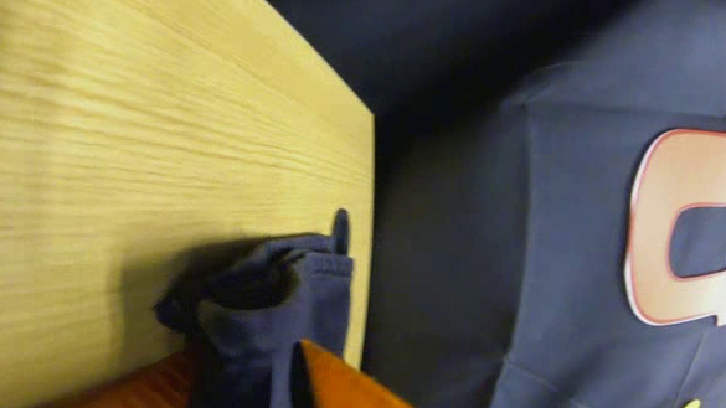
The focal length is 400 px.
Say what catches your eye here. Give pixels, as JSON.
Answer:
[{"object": "dark jeans", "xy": [252, 320]}]

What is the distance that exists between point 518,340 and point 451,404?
124 mm

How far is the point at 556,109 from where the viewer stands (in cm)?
40.9

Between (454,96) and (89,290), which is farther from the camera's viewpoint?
(454,96)

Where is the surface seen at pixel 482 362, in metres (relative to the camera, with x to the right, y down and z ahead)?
(0.152, 0.212, 0.429)

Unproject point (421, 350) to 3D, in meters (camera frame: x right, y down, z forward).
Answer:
(0.078, 0.198, 0.449)

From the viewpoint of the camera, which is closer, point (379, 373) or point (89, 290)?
point (89, 290)

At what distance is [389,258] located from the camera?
1.520ft

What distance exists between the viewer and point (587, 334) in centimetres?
40.0

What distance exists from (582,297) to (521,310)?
0.078 metres

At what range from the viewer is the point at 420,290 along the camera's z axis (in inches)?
17.79

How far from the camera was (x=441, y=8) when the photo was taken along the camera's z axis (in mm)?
447

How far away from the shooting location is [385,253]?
0.465 m

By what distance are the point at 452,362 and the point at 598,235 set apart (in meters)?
0.238

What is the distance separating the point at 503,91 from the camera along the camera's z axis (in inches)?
16.77

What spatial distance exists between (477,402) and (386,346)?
0.148 metres

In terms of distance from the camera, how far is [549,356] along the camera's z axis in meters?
0.410
